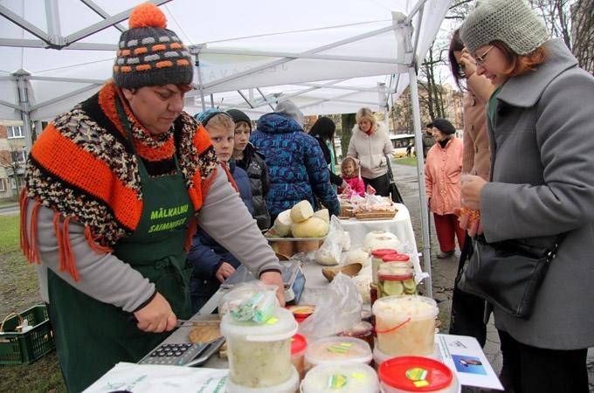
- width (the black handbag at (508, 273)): 0.27 metres
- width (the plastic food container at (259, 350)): 0.17 metres
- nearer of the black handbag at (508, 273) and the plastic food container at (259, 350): the plastic food container
